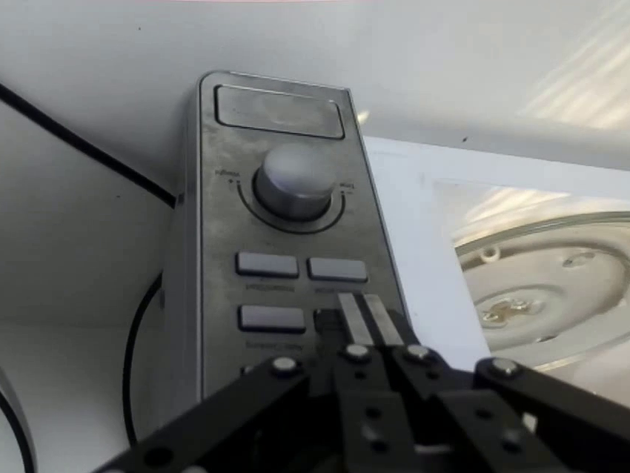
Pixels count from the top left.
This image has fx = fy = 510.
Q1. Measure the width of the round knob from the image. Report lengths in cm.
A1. 3.1 cm

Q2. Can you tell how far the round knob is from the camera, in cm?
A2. 19.6 cm

